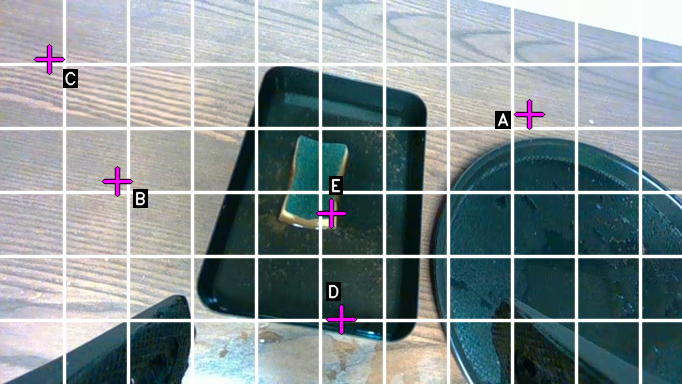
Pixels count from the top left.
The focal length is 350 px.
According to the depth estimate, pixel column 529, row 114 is 0.469 m from the camera.
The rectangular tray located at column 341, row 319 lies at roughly 0.320 m from the camera.
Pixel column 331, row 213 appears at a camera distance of 0.333 m.
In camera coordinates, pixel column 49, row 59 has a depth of 0.389 m.
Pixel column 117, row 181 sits 0.341 m from the camera.
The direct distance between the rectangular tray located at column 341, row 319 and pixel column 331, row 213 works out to 0.098 m.
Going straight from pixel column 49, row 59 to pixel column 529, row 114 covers 0.594 m.
